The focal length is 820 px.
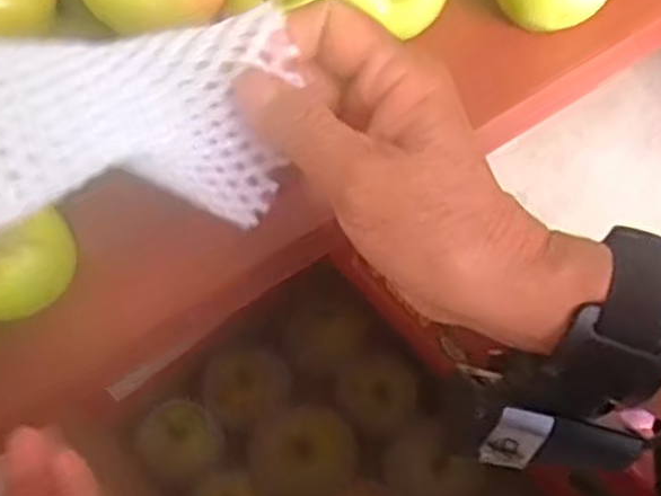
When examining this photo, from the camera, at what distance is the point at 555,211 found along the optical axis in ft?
2.92

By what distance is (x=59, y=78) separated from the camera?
0.26m

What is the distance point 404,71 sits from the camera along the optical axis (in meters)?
0.26

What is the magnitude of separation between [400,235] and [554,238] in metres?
0.06

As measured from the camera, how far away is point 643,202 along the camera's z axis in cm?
87.9

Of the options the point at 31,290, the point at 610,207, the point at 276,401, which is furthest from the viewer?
the point at 610,207

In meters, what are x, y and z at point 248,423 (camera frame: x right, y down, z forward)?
(-0.073, 0.156, 0.719)

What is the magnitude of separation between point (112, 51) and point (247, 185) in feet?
0.21

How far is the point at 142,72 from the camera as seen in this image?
0.27 meters

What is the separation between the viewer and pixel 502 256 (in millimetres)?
255

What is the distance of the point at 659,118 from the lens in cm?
90.7

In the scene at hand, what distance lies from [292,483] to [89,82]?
0.50 m

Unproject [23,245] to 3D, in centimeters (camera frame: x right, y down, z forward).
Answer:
(-13.2, -0.1, 34.9)

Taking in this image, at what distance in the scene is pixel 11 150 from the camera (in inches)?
9.56

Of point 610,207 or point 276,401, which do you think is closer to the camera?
point 276,401

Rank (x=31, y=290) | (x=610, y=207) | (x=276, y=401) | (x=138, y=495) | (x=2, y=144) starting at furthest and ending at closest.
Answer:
(x=610, y=207), (x=276, y=401), (x=138, y=495), (x=31, y=290), (x=2, y=144)

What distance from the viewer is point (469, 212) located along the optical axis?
0.837 feet

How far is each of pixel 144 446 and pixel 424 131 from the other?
52.9 cm

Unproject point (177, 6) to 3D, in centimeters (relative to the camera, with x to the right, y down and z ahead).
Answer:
(-6.8, -10.7, 36.7)

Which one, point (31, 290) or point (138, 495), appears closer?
point (31, 290)

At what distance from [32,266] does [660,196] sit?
2.335ft
